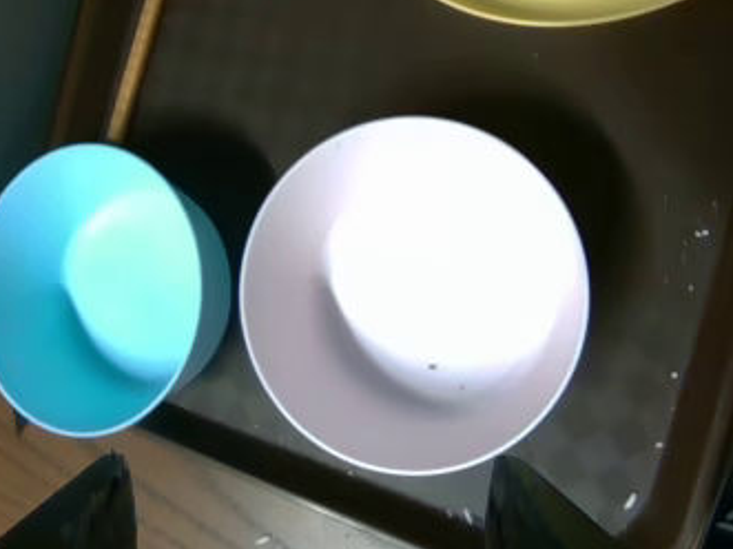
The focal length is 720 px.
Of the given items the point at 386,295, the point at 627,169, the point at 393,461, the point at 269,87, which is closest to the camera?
the point at 393,461

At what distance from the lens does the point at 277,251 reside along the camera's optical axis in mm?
269

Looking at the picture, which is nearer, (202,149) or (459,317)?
(459,317)

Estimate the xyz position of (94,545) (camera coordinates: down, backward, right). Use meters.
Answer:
(0.033, -0.086, -0.033)

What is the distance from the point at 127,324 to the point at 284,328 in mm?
100

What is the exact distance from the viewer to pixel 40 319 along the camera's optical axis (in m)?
0.324

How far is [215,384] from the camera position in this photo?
0.316 meters

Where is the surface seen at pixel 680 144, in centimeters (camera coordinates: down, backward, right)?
(-4.6, -26.2, 11.0)

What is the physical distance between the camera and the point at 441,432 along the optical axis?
262mm

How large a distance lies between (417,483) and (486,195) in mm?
115

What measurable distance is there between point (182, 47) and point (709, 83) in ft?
0.723

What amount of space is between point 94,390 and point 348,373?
0.392 ft

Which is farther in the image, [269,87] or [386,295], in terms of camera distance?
[269,87]

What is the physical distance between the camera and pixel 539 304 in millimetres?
265

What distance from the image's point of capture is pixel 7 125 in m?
0.329

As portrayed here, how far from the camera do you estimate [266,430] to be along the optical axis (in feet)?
1.010

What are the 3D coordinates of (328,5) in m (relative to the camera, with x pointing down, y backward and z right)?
(-0.116, -0.306, -0.017)

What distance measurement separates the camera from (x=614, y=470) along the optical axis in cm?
26.5

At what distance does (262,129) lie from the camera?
314mm

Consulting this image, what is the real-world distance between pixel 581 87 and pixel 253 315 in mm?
148

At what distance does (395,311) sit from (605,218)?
8.5cm

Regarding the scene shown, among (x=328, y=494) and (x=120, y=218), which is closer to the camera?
(x=328, y=494)

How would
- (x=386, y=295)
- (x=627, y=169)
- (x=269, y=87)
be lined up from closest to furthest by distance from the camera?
(x=627, y=169)
(x=386, y=295)
(x=269, y=87)
